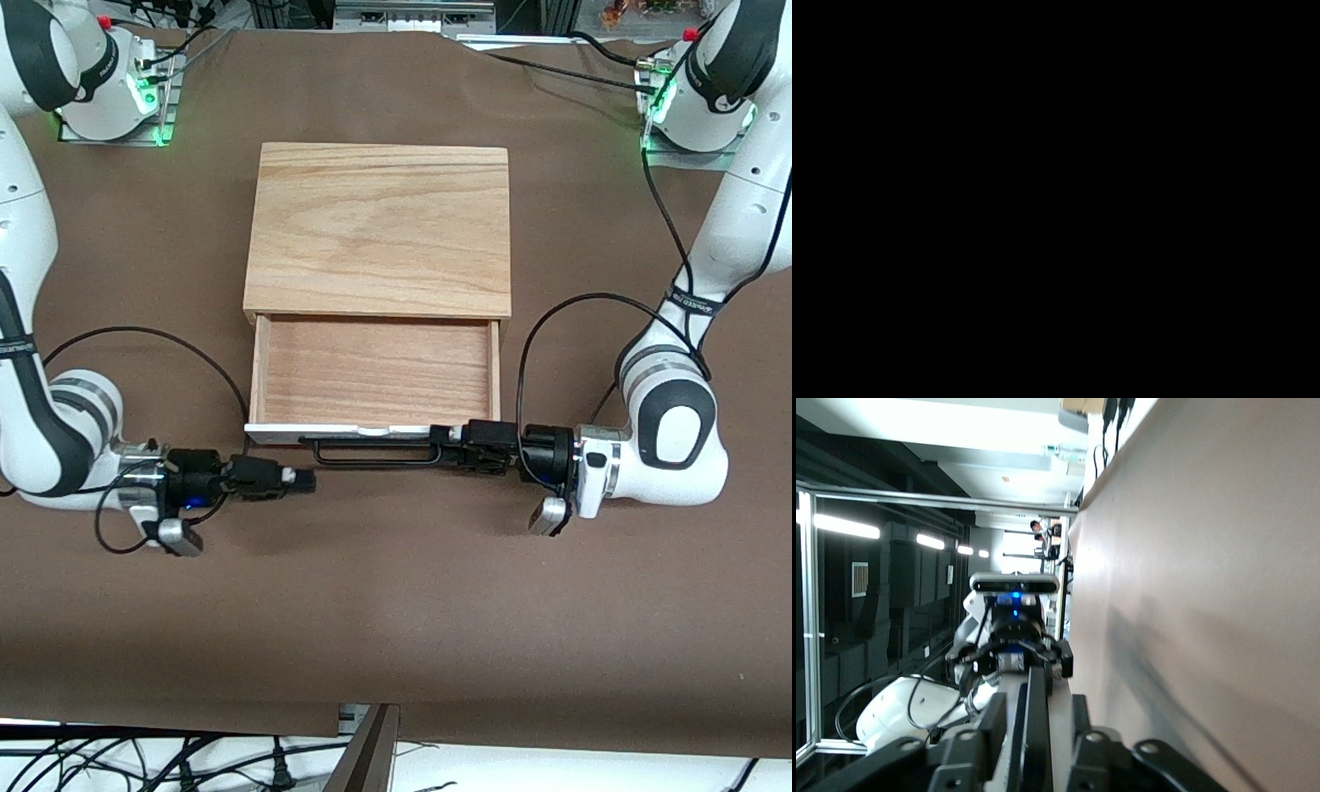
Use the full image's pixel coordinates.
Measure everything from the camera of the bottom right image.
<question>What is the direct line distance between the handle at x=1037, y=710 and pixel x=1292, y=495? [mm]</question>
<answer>The distance separating the handle at x=1037, y=710 and pixel x=1292, y=495 is roughly 191 mm.</answer>
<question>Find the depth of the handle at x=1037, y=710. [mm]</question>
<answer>The z-distance from the camera to the handle at x=1037, y=710 is 174 mm.</answer>
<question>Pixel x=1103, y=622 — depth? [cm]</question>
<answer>The distance from the camera to pixel x=1103, y=622 is 69.5 cm.</answer>
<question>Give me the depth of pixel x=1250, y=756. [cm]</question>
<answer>Pixel x=1250, y=756 sits 20.3 cm from the camera.</answer>
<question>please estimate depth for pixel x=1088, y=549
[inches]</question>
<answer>Measured from the camera, pixel x=1088, y=549 is 39.6 in away.</answer>
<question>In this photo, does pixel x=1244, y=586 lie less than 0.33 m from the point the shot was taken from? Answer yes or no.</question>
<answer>Yes.</answer>
